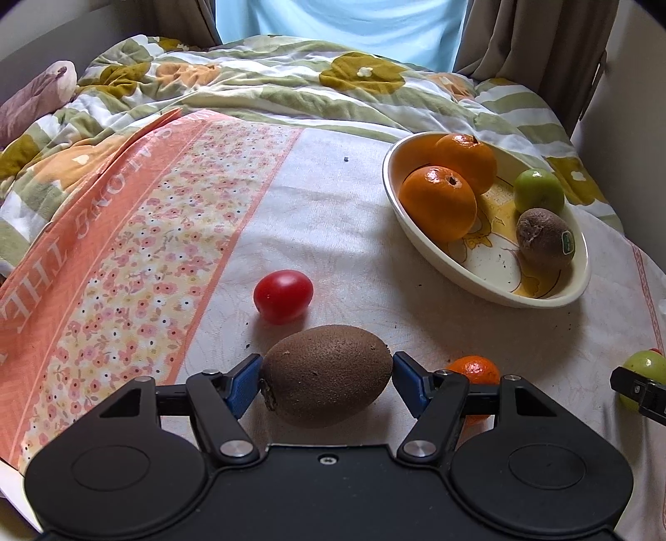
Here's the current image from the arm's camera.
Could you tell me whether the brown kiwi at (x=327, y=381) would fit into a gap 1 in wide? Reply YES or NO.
NO
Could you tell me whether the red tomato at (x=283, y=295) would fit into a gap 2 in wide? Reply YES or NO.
YES
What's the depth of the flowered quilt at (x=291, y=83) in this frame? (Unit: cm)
74.7 cm
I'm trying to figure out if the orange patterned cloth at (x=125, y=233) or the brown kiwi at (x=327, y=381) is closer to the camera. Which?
the brown kiwi
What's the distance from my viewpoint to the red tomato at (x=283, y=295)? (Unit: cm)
17.0 cm
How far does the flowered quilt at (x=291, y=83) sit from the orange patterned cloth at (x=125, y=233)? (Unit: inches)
30.1 in
